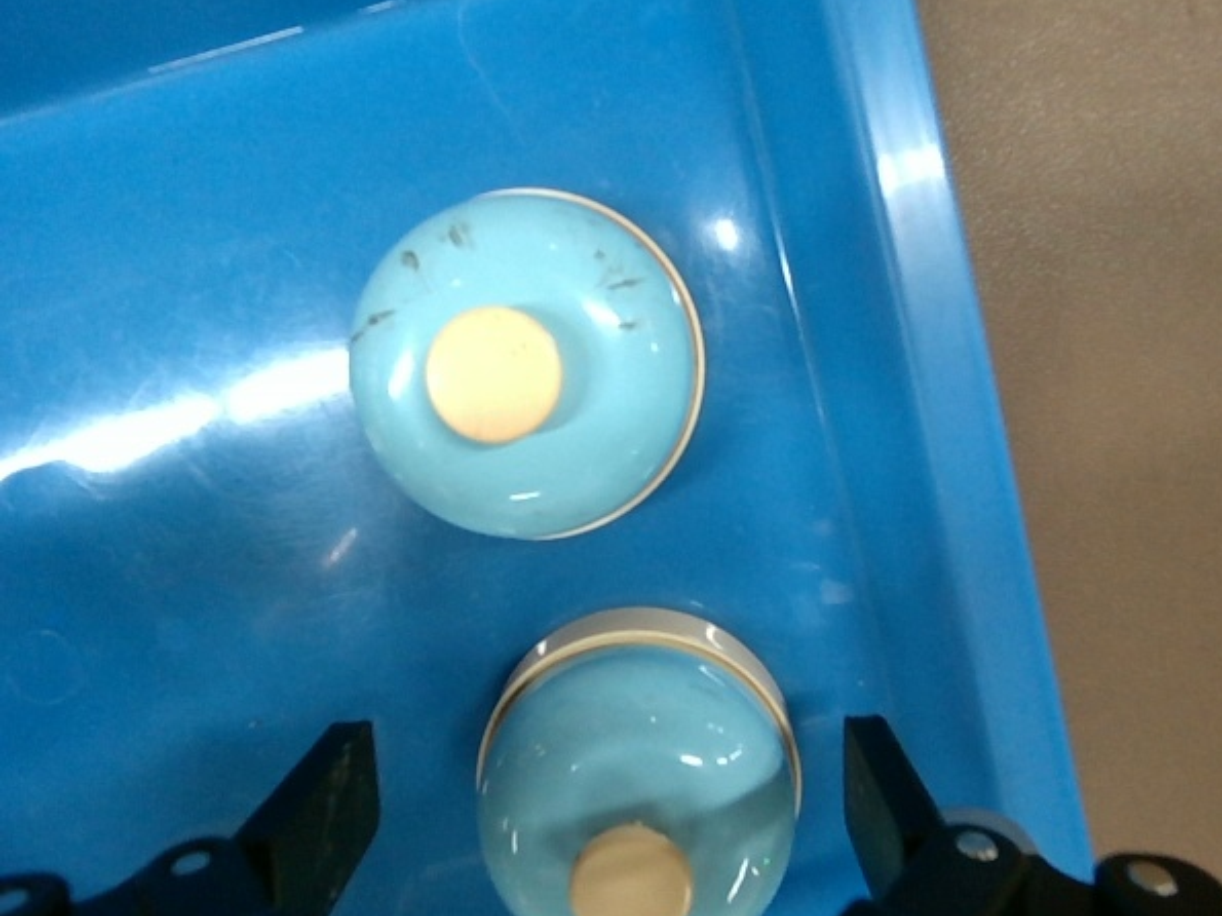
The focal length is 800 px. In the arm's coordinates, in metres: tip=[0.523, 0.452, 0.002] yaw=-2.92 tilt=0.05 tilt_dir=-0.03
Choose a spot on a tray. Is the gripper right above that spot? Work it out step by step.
Tray: at (231, 122)
Going straight down, the gripper lands at: (609, 732)
Error right in the image: about -0.072 m
Error up in the image: about 0.124 m
Image right, in the arm's axes = (cos(yaw), sin(yaw)) = (cos(-2.92), sin(-2.92)) = (-0.976, -0.220)
Image up, in the arm's axes = (-sin(yaw), cos(yaw)) = (0.220, -0.976)
Move = error right * image right + error up * image up = -0.072 * (-0.976, -0.220) + 0.124 * (0.220, -0.976) = (0.098, -0.105) m
Target = tip + move = (0.523, 0.452) + (0.098, -0.105) = (0.621, 0.347) m
Distance to move = sqrt(0.098^2 + (-0.105)^2) = 0.144 m
Lined up (within 0.02 m)? 0.144 >= 0.02, so no
